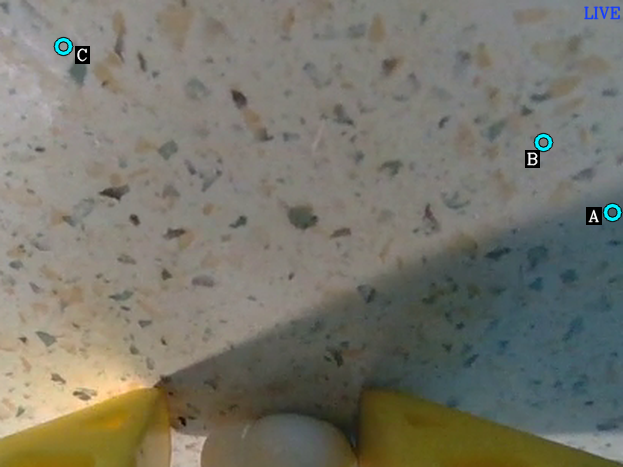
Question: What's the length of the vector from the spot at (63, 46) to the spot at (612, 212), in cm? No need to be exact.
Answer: Approx. 7cm

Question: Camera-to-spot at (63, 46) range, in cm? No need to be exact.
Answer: Approx. 6cm

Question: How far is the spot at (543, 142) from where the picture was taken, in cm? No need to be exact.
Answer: Approx. 7cm

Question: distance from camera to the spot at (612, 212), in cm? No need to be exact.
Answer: Approx. 8cm

